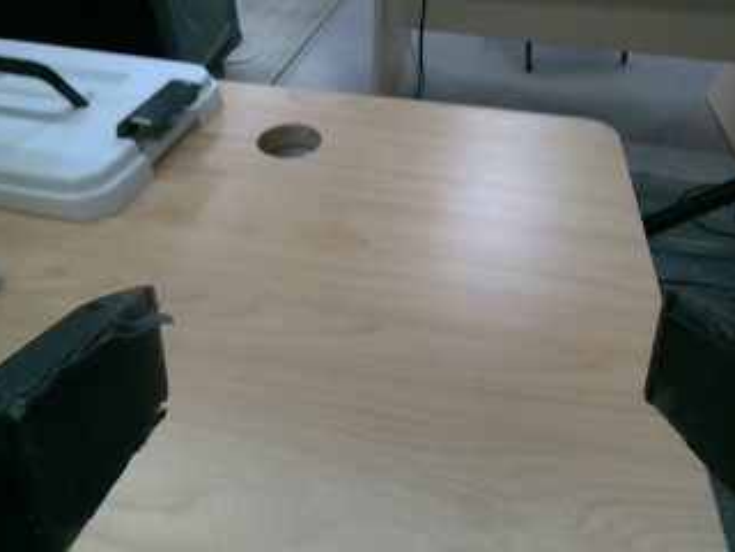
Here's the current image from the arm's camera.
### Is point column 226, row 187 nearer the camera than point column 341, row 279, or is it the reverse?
point column 341, row 279

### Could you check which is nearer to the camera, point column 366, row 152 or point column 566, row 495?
point column 566, row 495

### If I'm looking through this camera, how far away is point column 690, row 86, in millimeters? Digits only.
1820

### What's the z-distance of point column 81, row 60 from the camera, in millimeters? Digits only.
416

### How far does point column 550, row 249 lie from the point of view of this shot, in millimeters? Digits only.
300

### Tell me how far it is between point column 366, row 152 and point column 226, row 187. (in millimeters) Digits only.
105

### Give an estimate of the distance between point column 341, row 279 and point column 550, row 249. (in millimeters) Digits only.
127

